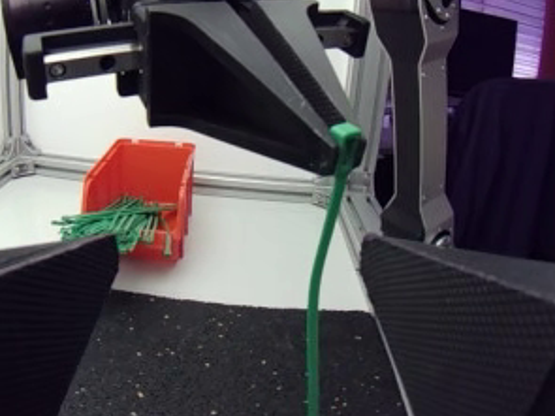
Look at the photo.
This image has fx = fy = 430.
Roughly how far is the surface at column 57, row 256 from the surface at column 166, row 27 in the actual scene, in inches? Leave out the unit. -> 3.7
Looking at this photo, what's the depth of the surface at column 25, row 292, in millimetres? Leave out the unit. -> 61
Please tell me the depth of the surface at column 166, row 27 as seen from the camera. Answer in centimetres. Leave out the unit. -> 13.4
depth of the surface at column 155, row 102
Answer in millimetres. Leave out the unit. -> 152
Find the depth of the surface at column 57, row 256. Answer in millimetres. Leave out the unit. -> 74
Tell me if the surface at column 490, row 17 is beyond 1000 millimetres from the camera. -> yes
